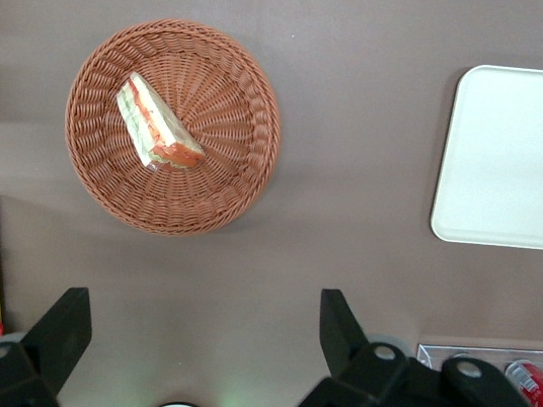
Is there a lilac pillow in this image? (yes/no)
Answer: no
At which pixel can you see the round reddish-brown basket, and how far away, in m? Don't guess: give 'missing' if it isn't shown.
Answer: <226, 92>, 0.558 m
How far off is the bare cream tray from whoever took this picture? Reply in plain English. Don't guess: give 'missing' if it isn't shown.
Answer: I'd estimate 0.583 m.
